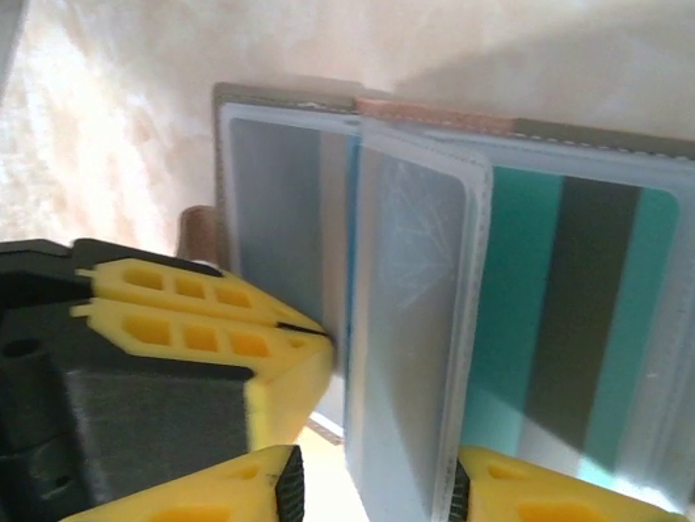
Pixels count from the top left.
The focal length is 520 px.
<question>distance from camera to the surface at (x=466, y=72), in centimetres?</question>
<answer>It's roughly 10.6 cm from the lens.</answer>
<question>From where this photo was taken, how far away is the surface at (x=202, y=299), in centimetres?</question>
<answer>It's roughly 13.5 cm from the lens.</answer>
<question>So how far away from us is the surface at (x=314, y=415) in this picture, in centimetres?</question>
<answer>It's about 16.9 cm away.</answer>
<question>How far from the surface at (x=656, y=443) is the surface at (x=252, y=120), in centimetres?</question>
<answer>Around 12.9 cm.</answer>
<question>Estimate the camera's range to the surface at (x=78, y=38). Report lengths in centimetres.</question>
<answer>22.9 cm or so.</answer>
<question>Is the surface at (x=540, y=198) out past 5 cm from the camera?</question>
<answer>yes</answer>
